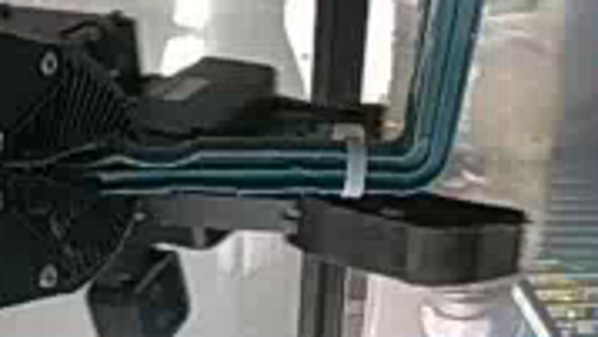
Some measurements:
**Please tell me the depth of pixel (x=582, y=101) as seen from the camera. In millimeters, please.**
Around 578 mm.

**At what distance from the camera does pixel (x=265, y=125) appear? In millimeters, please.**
Around 316 mm.

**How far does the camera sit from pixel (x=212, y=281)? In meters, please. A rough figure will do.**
The camera is 0.80 m from pixel (x=212, y=281).

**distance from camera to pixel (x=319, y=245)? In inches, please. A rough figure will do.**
10 in or so.

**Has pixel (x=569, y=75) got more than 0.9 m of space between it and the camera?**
nope

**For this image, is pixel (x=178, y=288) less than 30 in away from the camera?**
yep

